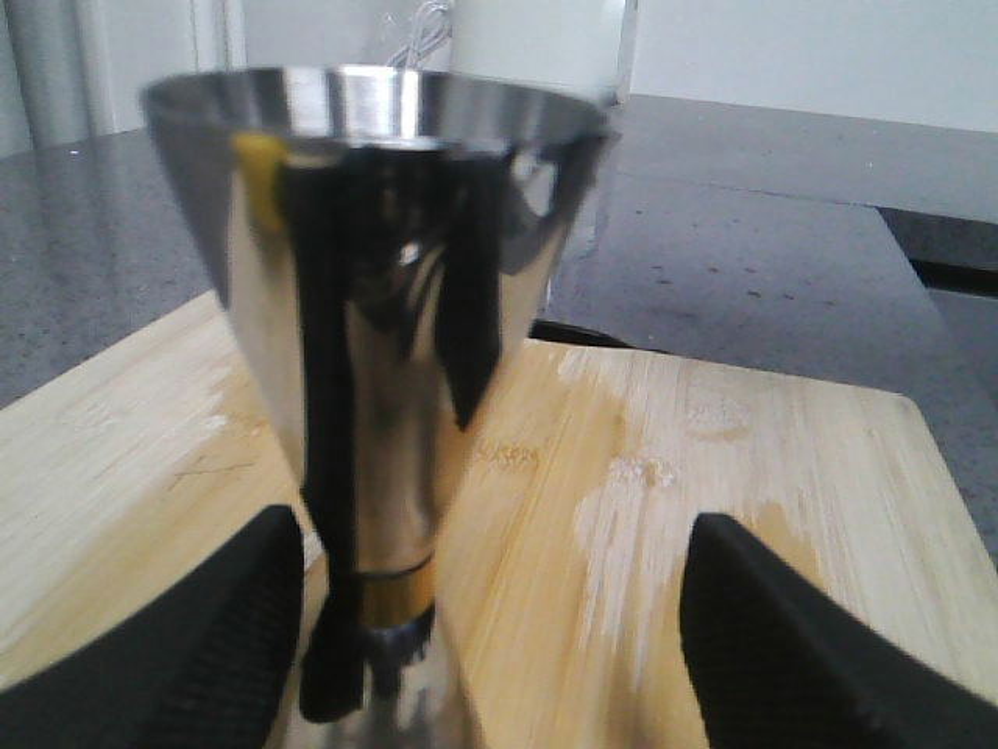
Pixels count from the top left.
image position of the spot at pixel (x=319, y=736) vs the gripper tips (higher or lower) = lower
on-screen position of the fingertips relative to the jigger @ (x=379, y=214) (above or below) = below
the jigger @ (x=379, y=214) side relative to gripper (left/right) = left
